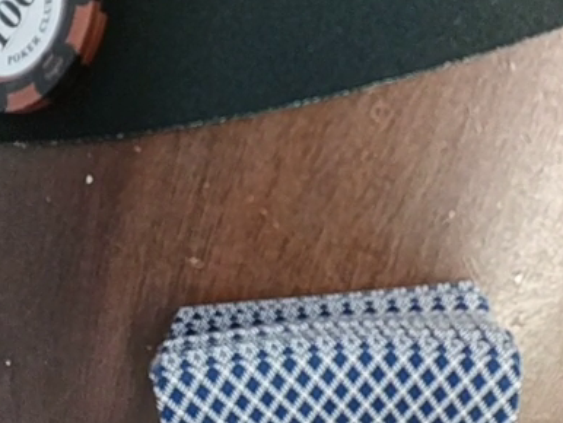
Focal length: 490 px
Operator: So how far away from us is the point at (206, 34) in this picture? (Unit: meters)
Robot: 0.085 m
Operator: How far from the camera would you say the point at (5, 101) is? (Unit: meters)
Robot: 0.086 m
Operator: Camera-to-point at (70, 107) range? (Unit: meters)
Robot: 0.091 m
